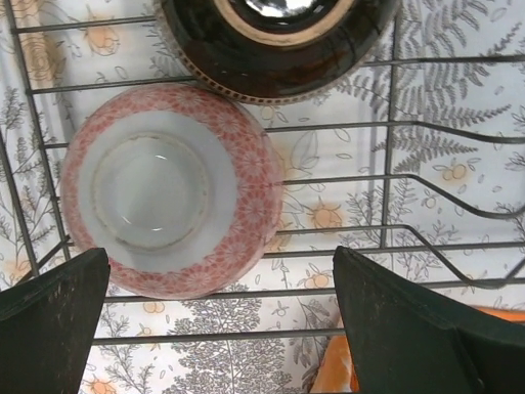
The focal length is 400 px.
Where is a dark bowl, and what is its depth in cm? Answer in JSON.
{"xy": [269, 29], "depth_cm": 14.0}
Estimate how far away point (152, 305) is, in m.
0.29
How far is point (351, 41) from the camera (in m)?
0.16
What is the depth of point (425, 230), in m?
0.26
